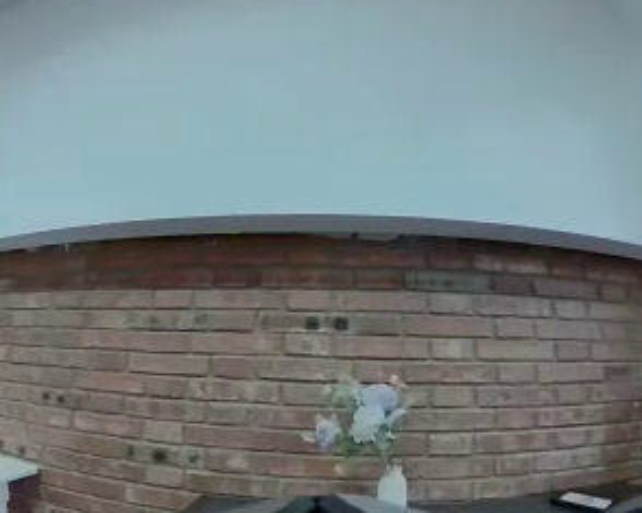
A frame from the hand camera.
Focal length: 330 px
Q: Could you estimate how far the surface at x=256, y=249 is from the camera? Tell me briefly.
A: In this image, the depth of the surface at x=256, y=249 is roughly 832 millimetres.
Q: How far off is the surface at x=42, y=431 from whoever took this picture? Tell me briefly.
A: Measured from the camera, the surface at x=42, y=431 is 661 millimetres away.
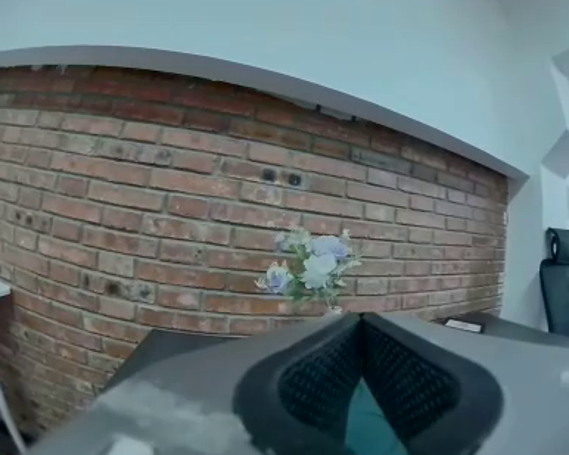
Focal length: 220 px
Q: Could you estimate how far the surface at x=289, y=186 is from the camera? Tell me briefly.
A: In this image, the depth of the surface at x=289, y=186 is roughly 596 millimetres.
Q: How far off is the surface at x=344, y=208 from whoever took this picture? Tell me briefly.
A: Measured from the camera, the surface at x=344, y=208 is 616 millimetres away.
